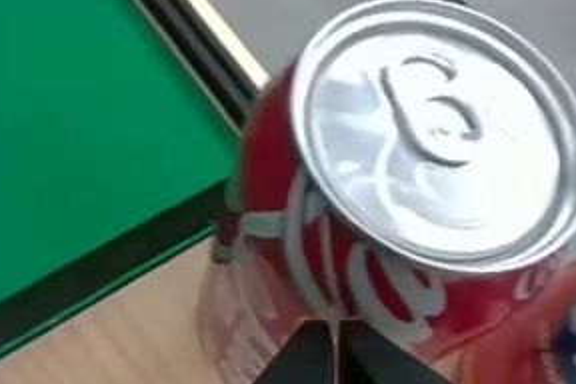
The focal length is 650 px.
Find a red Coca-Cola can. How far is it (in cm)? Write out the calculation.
Position in the image: (411, 195)
Opposite edges: (236, 170), (558, 252)
Apparent size = sqrt((558 - 236)**2 + (252 - 170)**2) = 332 px
Real size ~ 5.8 cm
Distance = focal length * real size / apparent size = 650 * 5.8 / 332 = 11.4 cm
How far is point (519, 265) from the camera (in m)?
0.102
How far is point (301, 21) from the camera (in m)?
1.551
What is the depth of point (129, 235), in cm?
18.6
